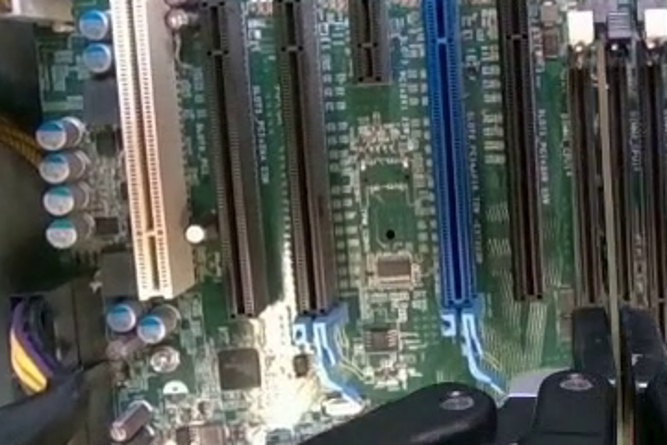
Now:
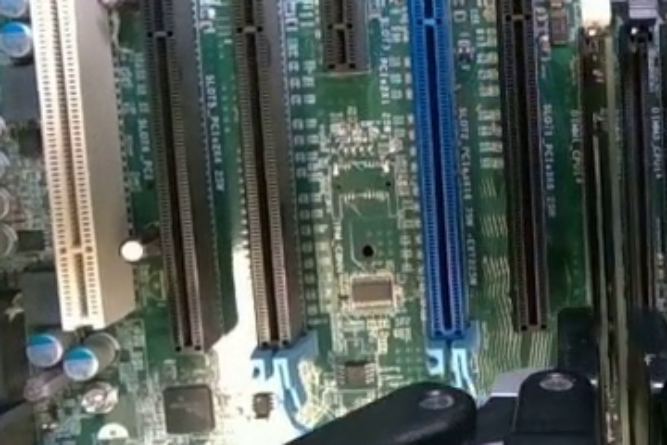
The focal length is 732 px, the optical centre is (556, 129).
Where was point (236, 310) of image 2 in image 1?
[279, 284]
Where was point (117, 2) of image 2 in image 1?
[182, 26]
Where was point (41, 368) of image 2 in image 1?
[119, 332]
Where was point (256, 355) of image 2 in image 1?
[298, 321]
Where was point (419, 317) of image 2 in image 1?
[434, 290]
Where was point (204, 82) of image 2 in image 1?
[251, 92]
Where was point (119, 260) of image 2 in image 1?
[183, 242]
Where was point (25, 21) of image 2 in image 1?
[105, 42]
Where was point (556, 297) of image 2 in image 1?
[550, 273]
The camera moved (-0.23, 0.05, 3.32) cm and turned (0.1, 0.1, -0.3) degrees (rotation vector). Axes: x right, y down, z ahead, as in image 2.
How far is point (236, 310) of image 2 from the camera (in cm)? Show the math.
In image 1: (279, 284)
Lens distortion: small
With the camera's turn undone = (279, 284) rotated by (-0.1, -0.1, 0.3) degrees = (277, 284)
Parallax in x = 277 - 236 = 41 px
Pixels from centre = 277 - 556 = -279 px
Depth = (focal length * move right - pixels from centre * move ahead) / parallax = (732 * (-0.23) - (-279) * 3.32) / 41 = (-168.36 - (-926.28)) / 41 = 757.92 / 41 = 18.5 cm
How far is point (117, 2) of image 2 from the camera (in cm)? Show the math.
In image 1: (182, 26)
Lens distortion: small
With the camera's turn undone = (182, 26) rotated by (-0.1, -0.1, 0.3) degrees = (181, 25)
Parallax in x = 181 - 117 = 64 px
Pixels from centre = 181 - 556 = -375 px
Depth = (focal length * move right - pixels from centre * move ahead) / parallax = (732 * (-0.23) - (-375) * 3.32) / 64 = (-168.36 - (-1245)) / 64 = 1076.64 / 64 = 16.8 cm
